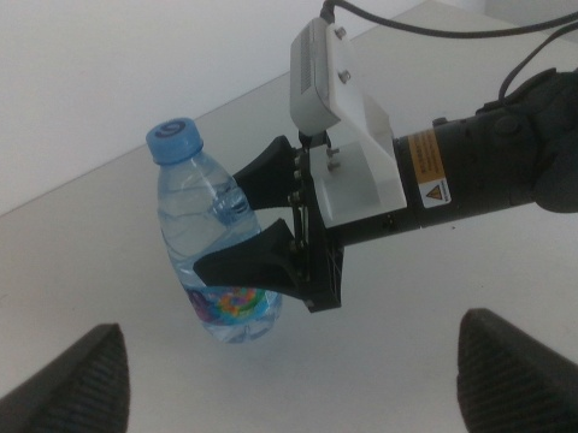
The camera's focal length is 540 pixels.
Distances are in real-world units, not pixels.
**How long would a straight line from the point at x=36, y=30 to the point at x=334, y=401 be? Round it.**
About 17 inches.

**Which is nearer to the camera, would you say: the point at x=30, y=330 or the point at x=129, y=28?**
The point at x=30, y=330.

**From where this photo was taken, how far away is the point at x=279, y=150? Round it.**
About 14 inches.

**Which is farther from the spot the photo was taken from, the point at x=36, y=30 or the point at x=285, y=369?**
The point at x=36, y=30.

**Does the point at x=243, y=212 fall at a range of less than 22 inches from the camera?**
Yep.

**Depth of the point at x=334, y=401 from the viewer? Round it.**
About 15 inches.

